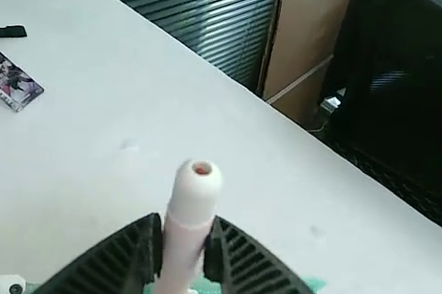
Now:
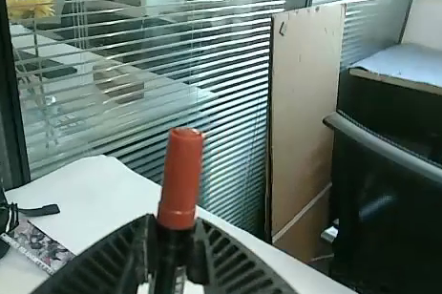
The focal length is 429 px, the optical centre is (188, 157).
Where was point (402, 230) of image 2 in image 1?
[423, 106]
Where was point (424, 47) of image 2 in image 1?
out of view
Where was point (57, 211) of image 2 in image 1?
[24, 34]
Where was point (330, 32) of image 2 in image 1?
out of view
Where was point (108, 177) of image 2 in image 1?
[90, 3]
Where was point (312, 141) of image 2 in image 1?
[326, 3]
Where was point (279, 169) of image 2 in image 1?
[284, 29]
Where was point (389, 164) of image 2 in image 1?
[440, 21]
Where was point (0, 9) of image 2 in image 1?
out of view
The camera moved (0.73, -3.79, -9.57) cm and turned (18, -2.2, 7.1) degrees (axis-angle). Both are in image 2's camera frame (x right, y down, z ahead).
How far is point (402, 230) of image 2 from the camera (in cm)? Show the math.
Same point in image 1: (423, 106)
Lens distortion: small
With the camera's turn undone = (423, 106) rotated by (-18, 2.2, -7.1) degrees = (445, 211)
Shift in x = 445 - 402 = 43 px
Pixels from centre = 445 - 188 = 257 px
Depth = (focal length · move right - pixels from centre · move ahead) / shift = (429 · 0.73 - 257 · (-9.57)) / 43 = (313.17 - (-2459.49)) / 43 = 2772.66 / 43 = 64.5 cm
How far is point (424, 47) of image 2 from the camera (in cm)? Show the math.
Same point in image 1: out of view, so can't triangulate
Estimated depth ≈ 180.6 cm
